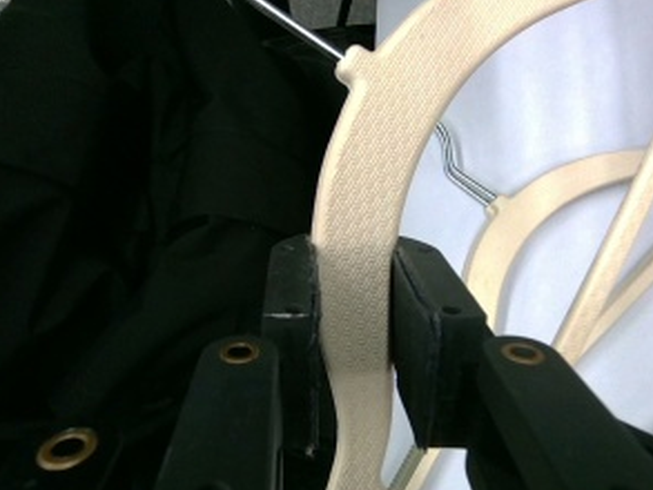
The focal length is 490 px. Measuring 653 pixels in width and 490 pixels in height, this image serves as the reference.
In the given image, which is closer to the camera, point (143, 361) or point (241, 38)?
point (143, 361)

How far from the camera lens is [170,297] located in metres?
0.288

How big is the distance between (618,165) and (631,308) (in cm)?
6.8

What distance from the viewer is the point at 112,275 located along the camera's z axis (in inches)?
11.79

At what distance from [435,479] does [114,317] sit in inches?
8.00

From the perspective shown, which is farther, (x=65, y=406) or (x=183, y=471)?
(x=65, y=406)

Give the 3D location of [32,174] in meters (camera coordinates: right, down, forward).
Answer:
(-0.161, -0.038, 0.258)

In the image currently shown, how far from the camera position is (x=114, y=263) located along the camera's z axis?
30.7 centimetres

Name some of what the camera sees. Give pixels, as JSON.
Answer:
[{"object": "cream hangers", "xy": [362, 181]}]

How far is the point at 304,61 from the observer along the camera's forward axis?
1.191ft

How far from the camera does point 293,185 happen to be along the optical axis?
315 millimetres

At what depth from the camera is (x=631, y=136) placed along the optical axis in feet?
0.794

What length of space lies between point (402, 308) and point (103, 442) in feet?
0.183

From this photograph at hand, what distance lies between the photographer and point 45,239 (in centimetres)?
26.7

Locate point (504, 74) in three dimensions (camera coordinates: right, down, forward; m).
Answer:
(0.096, -0.092, 0.265)

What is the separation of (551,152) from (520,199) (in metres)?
0.030

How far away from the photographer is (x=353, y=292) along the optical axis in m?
0.098
